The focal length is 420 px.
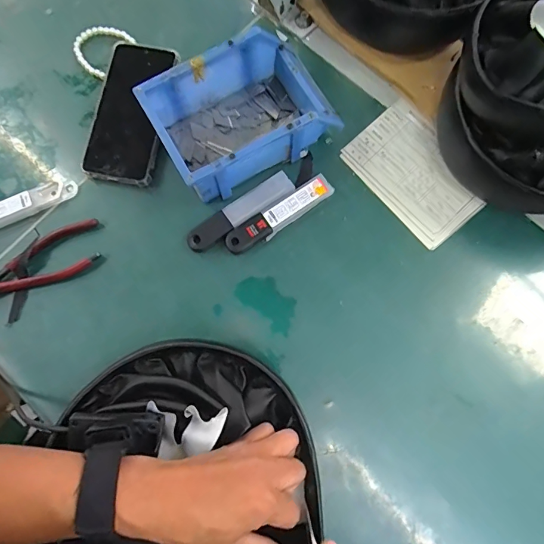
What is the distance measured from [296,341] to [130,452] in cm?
19.1

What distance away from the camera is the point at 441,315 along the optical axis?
1.410ft

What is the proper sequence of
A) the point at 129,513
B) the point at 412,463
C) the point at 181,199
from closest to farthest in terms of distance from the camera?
the point at 129,513 → the point at 412,463 → the point at 181,199

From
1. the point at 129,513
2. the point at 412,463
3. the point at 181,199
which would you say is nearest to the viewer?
the point at 129,513

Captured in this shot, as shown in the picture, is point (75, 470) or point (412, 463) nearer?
point (75, 470)

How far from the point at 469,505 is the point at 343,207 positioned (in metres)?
0.319

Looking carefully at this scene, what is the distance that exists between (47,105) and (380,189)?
404 millimetres

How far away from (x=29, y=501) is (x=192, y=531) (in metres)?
0.102

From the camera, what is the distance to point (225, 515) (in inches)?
11.00

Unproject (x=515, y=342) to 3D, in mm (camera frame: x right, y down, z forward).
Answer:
(249, 72, 429)

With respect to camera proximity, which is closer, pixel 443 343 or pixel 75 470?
pixel 75 470

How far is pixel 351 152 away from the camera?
0.475m

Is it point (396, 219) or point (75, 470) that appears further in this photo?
point (396, 219)

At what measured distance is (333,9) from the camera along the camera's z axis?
1.621ft

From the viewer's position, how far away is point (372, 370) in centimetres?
41.8

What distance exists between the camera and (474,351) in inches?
16.75

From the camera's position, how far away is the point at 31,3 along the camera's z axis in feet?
1.732

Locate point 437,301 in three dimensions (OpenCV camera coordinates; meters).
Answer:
(0.171, 0.031, 0.434)

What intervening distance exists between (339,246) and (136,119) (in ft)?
0.874

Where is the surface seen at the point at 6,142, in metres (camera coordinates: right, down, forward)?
(-0.310, -0.152, 0.490)

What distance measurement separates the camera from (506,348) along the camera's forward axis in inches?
16.81

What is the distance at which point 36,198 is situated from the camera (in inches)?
18.32

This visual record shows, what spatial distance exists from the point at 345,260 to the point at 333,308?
5.3cm
